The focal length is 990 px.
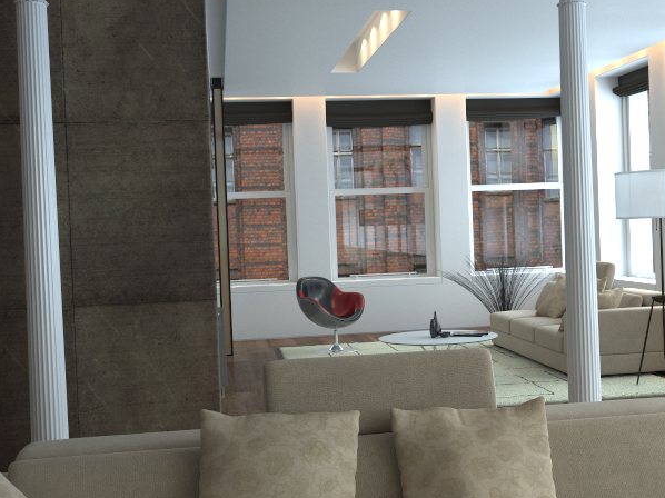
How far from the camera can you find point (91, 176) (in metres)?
5.49

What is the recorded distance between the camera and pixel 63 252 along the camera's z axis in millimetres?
5484

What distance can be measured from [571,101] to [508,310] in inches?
243

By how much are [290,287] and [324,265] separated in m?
0.50

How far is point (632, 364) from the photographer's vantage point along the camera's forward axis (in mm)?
8242

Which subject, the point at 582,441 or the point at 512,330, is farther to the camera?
the point at 512,330

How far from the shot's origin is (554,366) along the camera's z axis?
8656mm

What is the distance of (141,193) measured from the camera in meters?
5.53

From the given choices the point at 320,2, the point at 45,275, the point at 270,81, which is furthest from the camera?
the point at 270,81

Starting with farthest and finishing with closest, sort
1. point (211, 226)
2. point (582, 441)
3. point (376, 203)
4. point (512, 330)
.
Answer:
point (376, 203) → point (512, 330) → point (211, 226) → point (582, 441)

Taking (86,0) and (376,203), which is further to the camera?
(376,203)

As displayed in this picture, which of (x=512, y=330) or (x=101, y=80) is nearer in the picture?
(x=101, y=80)

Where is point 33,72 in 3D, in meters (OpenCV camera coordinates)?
(-1.53, -0.91, 5.16)

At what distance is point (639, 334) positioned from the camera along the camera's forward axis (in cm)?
825

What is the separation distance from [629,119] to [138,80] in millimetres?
7249

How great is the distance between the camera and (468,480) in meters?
3.02

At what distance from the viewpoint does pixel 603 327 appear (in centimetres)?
821

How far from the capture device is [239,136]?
41.6 feet

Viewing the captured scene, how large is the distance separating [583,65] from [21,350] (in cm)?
349

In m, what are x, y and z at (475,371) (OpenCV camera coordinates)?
(0.49, 0.42, 3.36)

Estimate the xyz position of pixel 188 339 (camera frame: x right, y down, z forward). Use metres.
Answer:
(-0.80, 0.51, 5.57)

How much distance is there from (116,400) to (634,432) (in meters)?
3.14

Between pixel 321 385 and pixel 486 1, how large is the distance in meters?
4.65
